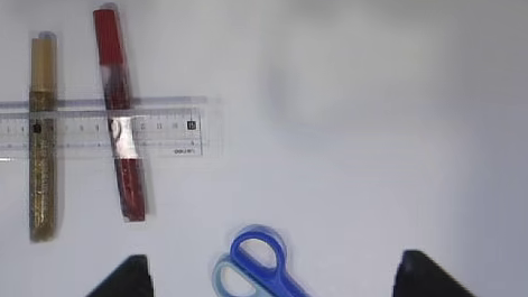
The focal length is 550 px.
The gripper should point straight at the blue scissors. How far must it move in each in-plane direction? You point straight at the blue scissors after moving 8 millimetres to the right and 141 millimetres down.
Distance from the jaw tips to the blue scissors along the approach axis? In the pointing direction, the distance still to close between the jaws and the blue scissors is 168 millimetres.
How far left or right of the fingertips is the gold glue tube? Seen from the wrist camera, the gold glue tube is offset from the fingertips by 137 millimetres to the left.
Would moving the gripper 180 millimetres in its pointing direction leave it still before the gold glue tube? Yes.
